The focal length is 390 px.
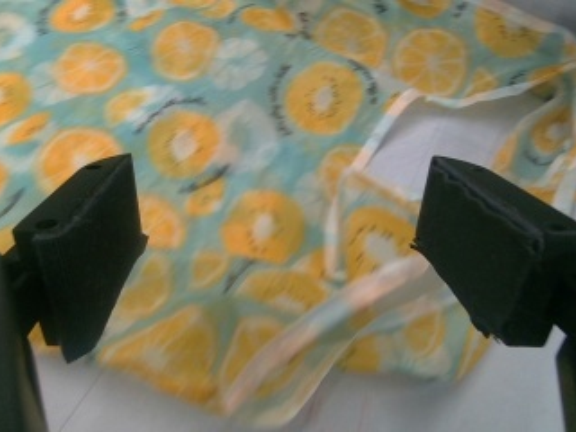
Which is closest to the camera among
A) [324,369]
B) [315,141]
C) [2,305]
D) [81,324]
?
[2,305]

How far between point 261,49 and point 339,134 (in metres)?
0.08

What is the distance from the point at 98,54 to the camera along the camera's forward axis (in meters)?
0.26

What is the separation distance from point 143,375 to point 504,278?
0.14 metres

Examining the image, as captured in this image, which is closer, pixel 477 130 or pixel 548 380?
pixel 548 380

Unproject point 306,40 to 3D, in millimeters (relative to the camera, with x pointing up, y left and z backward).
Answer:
(117, -12, -261)

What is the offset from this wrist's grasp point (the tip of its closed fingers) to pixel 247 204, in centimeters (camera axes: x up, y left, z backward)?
(0.2, 1.8, -11.0)

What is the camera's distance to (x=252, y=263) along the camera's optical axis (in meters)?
0.20

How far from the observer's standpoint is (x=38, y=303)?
0.07m

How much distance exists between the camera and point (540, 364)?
19.7cm

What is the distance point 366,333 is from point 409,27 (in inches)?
7.96

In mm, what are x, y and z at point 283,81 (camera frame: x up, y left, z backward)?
(86, 3, -252)

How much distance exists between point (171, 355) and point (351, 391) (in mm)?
84

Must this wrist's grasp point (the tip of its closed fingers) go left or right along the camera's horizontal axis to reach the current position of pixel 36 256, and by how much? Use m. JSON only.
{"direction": "left", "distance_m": 0.043}

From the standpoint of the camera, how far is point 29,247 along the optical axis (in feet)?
0.23

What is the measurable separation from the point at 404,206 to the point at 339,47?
0.381 feet

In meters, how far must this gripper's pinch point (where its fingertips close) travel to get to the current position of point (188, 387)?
0.10

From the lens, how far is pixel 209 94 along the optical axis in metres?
0.25

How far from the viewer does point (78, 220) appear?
75mm

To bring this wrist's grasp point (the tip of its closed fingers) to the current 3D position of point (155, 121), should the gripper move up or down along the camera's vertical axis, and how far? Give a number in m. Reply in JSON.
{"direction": "up", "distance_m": 0.054}

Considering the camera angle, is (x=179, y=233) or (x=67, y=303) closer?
(x=67, y=303)

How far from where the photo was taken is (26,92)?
239 millimetres

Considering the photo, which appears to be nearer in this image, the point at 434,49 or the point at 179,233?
the point at 179,233

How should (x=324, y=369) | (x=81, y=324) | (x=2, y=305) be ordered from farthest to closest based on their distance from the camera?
(x=324, y=369) > (x=81, y=324) > (x=2, y=305)

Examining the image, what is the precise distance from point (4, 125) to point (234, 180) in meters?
0.15

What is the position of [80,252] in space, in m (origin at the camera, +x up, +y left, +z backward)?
(-0.008, 0.043, -0.076)

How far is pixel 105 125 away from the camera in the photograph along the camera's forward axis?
233 millimetres
